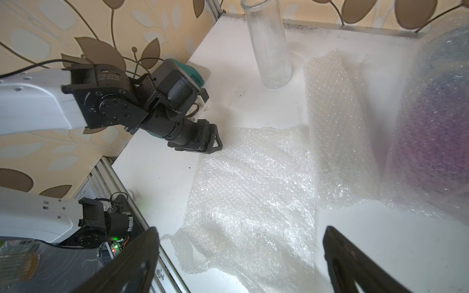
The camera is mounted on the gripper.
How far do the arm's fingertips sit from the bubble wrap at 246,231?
approx 27.9 centimetres

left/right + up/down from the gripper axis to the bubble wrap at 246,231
1.9 centimetres right and 21.9 centimetres down

